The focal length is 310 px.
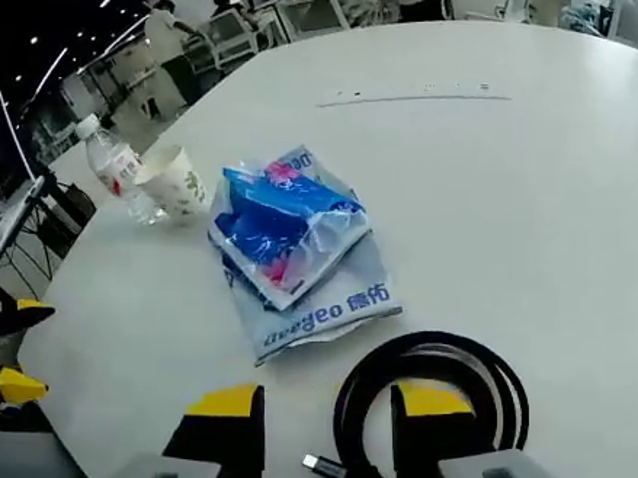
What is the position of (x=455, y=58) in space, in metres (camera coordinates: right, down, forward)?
(0.251, -0.341, 0.462)

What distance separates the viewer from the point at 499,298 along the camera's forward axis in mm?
177

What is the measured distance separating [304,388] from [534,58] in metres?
0.661

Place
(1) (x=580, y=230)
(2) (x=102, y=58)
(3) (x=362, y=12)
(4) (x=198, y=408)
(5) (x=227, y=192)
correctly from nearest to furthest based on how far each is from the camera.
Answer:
(4) (x=198, y=408) < (1) (x=580, y=230) < (5) (x=227, y=192) < (3) (x=362, y=12) < (2) (x=102, y=58)

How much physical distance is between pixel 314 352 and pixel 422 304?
7.9 centimetres

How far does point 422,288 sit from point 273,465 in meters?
0.154

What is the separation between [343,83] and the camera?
0.490 meters

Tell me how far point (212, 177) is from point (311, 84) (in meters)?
0.277

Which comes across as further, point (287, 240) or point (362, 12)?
point (362, 12)

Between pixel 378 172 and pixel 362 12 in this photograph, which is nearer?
pixel 378 172

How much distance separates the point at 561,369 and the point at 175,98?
15.445 feet

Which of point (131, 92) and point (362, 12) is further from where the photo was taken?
point (131, 92)

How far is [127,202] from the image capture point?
345mm

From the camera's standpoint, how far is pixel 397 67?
0.486 metres

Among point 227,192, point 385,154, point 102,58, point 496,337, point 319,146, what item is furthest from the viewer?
point 102,58

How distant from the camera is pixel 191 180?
324 mm

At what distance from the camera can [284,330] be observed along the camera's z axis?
0.657ft

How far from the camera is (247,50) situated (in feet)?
7.774

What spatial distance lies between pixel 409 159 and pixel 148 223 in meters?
0.347

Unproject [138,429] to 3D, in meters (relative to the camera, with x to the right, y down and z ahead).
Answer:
(-0.153, 0.156, 0.188)

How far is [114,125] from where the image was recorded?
12.994 ft

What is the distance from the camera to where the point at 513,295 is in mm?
174

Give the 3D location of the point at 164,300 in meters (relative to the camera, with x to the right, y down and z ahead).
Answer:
(-0.155, 0.059, 0.277)
